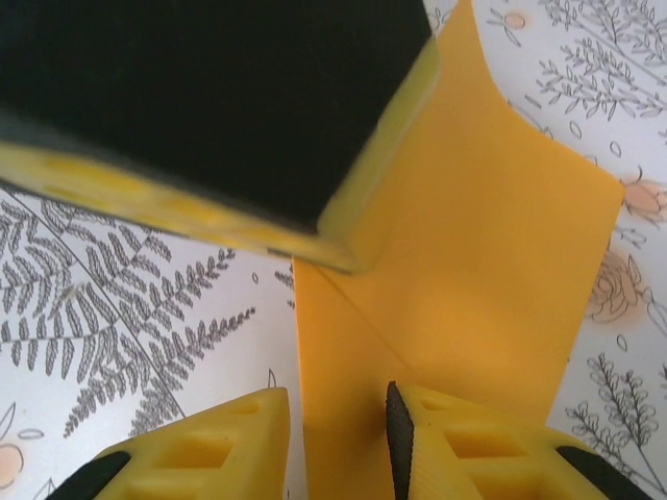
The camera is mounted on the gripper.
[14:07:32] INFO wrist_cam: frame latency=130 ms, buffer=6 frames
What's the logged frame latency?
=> The logged frame latency is 130 ms.
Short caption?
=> Gripper over creased orange sheet on botanical print
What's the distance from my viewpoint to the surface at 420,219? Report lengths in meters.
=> roughly 0.128 meters
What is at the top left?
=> It is a blocky object with a black face and yellow sides.
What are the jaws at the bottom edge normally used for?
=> They are used for gripping and picking up objects.
